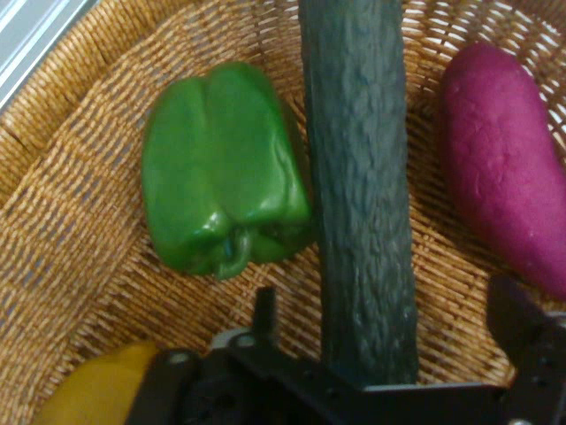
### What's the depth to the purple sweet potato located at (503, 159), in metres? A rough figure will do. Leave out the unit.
0.22

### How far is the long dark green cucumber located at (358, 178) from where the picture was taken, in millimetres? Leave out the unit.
179

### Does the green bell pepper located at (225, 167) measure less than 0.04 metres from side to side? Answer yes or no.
No

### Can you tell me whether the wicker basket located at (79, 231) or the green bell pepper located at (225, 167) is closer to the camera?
green bell pepper

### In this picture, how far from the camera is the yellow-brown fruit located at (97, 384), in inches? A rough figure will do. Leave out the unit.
8

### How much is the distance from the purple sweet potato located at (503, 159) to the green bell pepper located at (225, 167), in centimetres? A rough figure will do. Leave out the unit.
11

